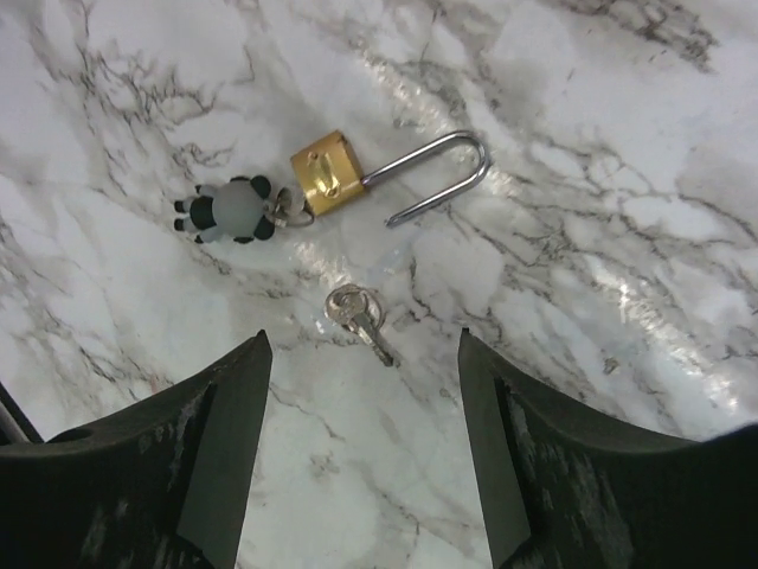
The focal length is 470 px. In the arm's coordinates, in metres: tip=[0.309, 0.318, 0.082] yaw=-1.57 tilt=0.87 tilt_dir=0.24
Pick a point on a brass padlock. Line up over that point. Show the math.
Brass padlock: pixel (327, 168)
Where the gripper would land: (408, 325)
Offset right in the picture ≈ -0.033 m
Offset up in the picture ≈ 0.070 m
Picture right, in the arm's axes = (cos(yaw), sin(yaw)) = (cos(-1.57), sin(-1.57)) = (0.001, -1.000)
Picture up, in the arm's axes = (-sin(yaw), cos(yaw)) = (1.000, 0.001)
Move = offset right × picture right + offset up × picture up = -0.033 × (0.001, -1.000) + 0.070 × (1.000, 0.001) = (0.070, 0.033) m
New position = tip + move = (0.309, 0.318) + (0.070, 0.033) = (0.379, 0.351) m
Length of the move = √(0.070² + 0.033²) = 0.077 m
Lined up to begin with (within 0.02 m)? 0.077 ≥ 0.02, so no
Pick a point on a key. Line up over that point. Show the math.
Key: pixel (353, 308)
Where the gripper would land: (408, 325)
Offset right in the picture ≈ -0.027 m
Offset up in the picture ≈ 0.008 m
Picture right, in the arm's axes = (cos(yaw), sin(yaw)) = (cos(-1.57), sin(-1.57)) = (0.001, -1.000)
Picture up, in the arm's axes = (-sin(yaw), cos(yaw)) = (1.000, 0.001)
Move = offset right × picture right + offset up × picture up = -0.027 × (0.001, -1.000) + 0.008 × (1.000, 0.001) = (0.008, 0.027) m
New position = tip + move = (0.309, 0.318) + (0.008, 0.027) = (0.317, 0.345) m
Length of the move = √(0.008² + 0.027²) = 0.028 m
Lined up to begin with (within 0.02 m)? 0.028 ≥ 0.02, so no
